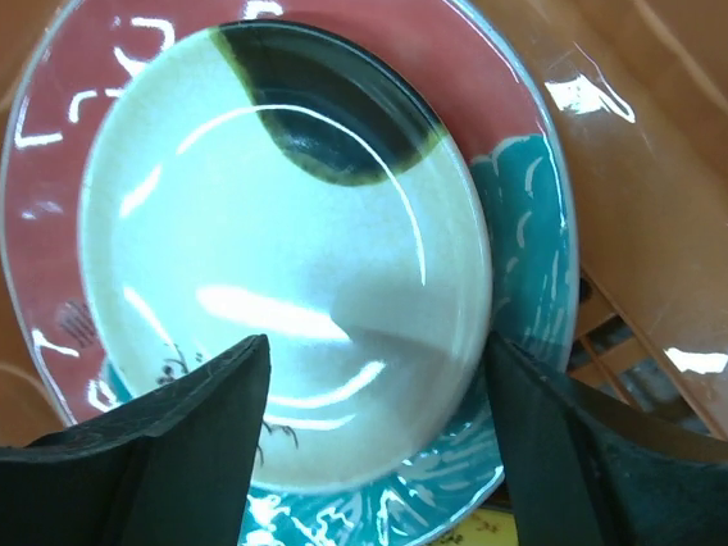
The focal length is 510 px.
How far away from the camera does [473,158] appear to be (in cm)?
13.8

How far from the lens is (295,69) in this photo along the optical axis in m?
0.15

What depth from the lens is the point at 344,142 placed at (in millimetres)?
151

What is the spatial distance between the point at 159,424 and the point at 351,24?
0.11m

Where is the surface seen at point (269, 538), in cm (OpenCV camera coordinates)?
(-3.5, 9.9, 18.5)

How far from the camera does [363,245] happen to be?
0.522 ft

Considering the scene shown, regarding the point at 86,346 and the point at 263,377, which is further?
the point at 86,346

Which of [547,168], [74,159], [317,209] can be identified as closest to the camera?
[547,168]

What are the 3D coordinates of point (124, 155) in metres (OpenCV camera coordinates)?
(-0.083, -0.041, 0.178)

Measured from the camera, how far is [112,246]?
190mm

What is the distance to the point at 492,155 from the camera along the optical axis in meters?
0.14

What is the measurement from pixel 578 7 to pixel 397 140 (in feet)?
0.20

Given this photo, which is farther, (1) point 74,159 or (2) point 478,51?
(1) point 74,159

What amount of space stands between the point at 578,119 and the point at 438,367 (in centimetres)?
8.8

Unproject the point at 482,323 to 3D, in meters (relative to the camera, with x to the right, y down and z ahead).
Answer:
(0.033, 0.014, 0.141)

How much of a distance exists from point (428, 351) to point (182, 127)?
110 millimetres

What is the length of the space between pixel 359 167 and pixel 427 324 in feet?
0.17

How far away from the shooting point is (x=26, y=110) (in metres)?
0.18

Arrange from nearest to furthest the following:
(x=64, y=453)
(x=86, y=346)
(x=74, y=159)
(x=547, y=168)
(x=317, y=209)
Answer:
(x=64, y=453), (x=547, y=168), (x=317, y=209), (x=74, y=159), (x=86, y=346)

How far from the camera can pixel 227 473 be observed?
10.7 cm

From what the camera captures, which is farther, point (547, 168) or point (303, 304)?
point (303, 304)

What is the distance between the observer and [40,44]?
0.574ft

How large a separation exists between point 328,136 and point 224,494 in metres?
0.10
